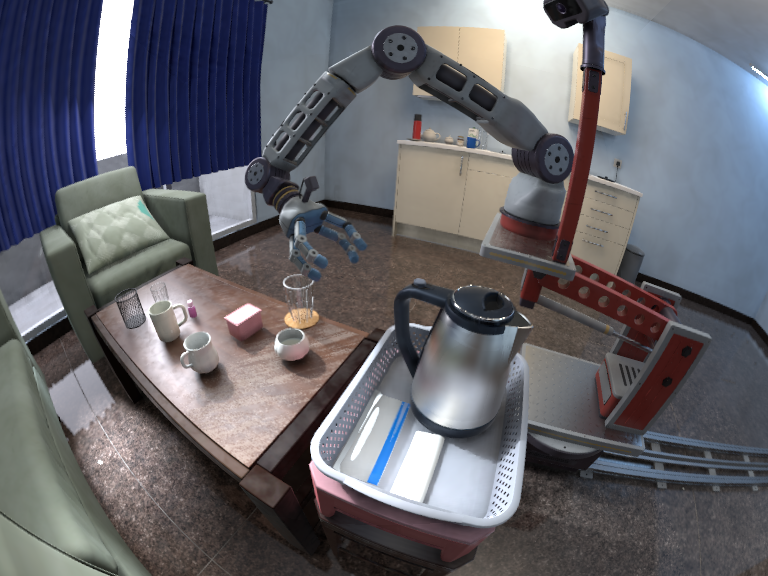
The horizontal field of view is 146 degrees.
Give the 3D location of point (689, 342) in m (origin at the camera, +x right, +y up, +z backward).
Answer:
(0.802, -0.143, -0.492)

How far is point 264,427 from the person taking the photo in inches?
20.19

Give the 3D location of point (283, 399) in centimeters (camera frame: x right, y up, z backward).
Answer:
(-21.1, -23.4, -58.1)

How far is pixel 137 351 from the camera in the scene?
24.72 inches

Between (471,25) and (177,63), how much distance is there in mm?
2608

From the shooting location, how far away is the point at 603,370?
0.821 meters

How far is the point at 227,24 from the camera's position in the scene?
1.493 meters

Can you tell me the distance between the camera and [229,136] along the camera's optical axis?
6.655ft

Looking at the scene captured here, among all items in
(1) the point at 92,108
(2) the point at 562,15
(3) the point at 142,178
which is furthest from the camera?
(3) the point at 142,178

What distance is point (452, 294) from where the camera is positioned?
0.412 metres

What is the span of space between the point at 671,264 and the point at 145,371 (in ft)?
13.080

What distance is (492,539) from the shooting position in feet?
2.138

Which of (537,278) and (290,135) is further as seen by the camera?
(537,278)

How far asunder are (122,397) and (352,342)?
117.7cm

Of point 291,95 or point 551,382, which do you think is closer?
point 551,382

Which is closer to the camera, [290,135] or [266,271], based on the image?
[290,135]

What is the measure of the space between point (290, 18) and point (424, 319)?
3.114 m

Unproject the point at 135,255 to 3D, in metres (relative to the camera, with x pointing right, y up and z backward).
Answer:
(-1.193, 0.156, -1.100)

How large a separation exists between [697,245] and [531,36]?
2.701 m

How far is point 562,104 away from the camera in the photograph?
2.102m

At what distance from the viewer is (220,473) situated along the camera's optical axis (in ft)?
2.575

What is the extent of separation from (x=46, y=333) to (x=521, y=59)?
4.346 metres

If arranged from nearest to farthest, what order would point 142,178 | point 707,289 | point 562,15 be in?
point 562,15 → point 142,178 → point 707,289
